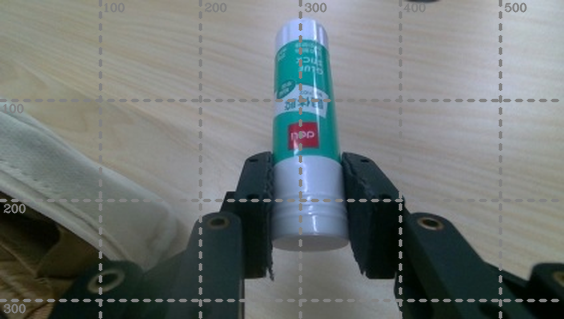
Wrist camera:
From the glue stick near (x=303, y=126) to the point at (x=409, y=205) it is 10.2 cm.
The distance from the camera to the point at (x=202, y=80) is 24.3 cm.
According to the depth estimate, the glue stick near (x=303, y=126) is 8.7 cm from the camera.
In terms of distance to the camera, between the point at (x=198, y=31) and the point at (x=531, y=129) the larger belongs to the point at (x=198, y=31).
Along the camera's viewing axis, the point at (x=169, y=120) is 22.0 cm out.
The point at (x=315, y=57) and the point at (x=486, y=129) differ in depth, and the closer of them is the point at (x=315, y=57).
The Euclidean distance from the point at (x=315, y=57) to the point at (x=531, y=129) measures 16.6 cm.
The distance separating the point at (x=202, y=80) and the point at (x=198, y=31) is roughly 7.8 cm.
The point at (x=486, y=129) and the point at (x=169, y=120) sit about 21.8 cm from each other.
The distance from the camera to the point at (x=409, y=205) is 15.9 cm.
